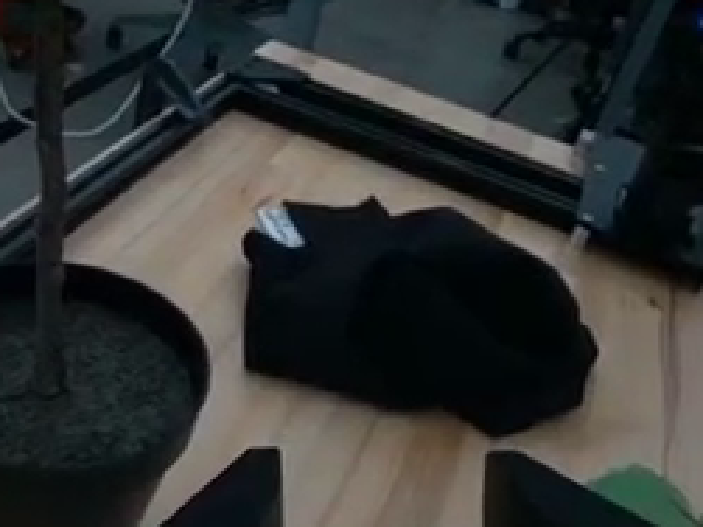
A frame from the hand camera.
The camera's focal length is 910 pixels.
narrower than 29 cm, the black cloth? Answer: Yep
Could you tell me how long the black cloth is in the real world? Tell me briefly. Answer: Around 21.7 cm, longest side.
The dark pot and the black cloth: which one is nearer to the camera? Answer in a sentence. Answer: It's the dark pot.
